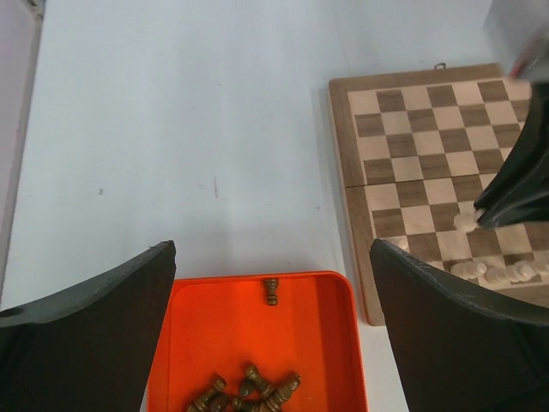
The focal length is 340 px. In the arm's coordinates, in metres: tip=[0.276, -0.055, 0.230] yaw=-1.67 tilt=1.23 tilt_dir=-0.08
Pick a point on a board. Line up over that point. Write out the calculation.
Board: pixel (425, 137)
Where the gripper would land: (285, 296)
Gap right in the image: about 0.162 m
Gap up in the image: about 0.171 m
Image right, in the arm's axes = (cos(yaw), sin(yaw)) = (cos(-1.67), sin(-1.67)) = (-0.099, -0.995)
Image up, in the arm's axes = (-sin(yaw), cos(yaw)) = (0.995, -0.099)
Move = gap right * image right + gap up * image up = 0.162 * (-0.099, -0.995) + 0.171 * (0.995, -0.099) = (0.154, -0.178) m
New position = tip + move = (0.276, -0.055) + (0.154, -0.178) = (0.430, -0.233) m
Length of the move = sqrt(0.154^2 + (-0.178)^2) = 0.235 m
Lined up to begin with (within 0.02 m)? 0.235 >= 0.02, so no
